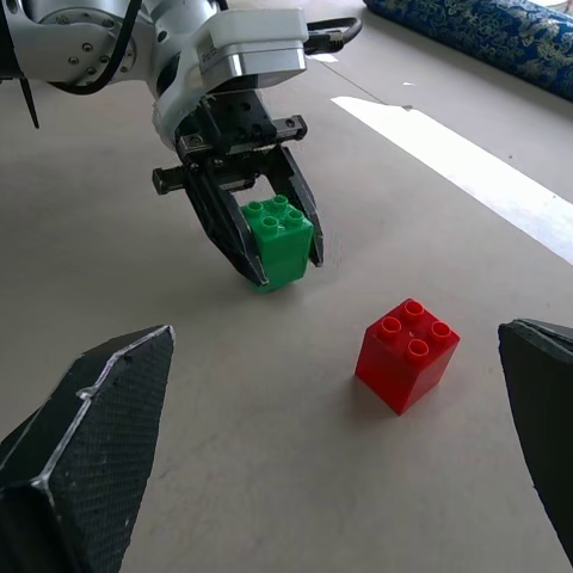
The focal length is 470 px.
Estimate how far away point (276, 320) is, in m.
0.245
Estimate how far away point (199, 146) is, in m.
0.240
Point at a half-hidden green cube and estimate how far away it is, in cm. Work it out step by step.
Position in the image: (282, 229)
Edge pixels: (273, 198), (291, 281)
Span in the image = √((291 - 273)² + (281 - 198)²) = 85 px
Actual span ≈ 4.5 cm
Distance from the camera = focal length × actual span / span in the image = 470 × 4.5 / 85 = 24.9 cm
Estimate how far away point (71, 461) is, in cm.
6.0
